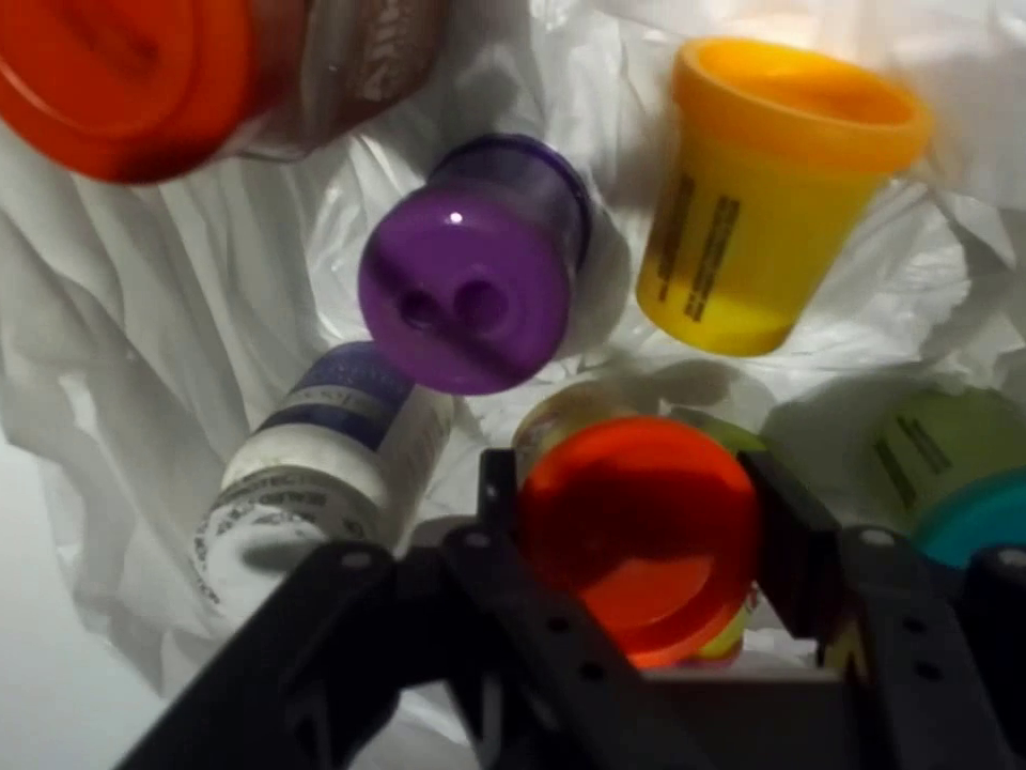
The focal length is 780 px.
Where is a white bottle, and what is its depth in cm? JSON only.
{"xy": [324, 459], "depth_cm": 17.8}
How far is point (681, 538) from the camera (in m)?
0.15
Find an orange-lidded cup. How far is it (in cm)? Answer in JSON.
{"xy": [761, 202], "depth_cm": 14.8}
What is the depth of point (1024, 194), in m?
0.15
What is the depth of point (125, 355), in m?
0.17
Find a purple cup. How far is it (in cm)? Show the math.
Location: (477, 274)
Endpoints: (410, 193), (561, 346)
Apparent span = √((561 − 410)² + (346 − 193)²) = 215 px
True span ≈ 4.4 cm
Distance from the camera = focal length × true span ÷ apparent span = 780 × 4.4 ÷ 215 = 16.0 cm
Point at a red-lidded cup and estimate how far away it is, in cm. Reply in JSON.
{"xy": [643, 547], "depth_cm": 15.3}
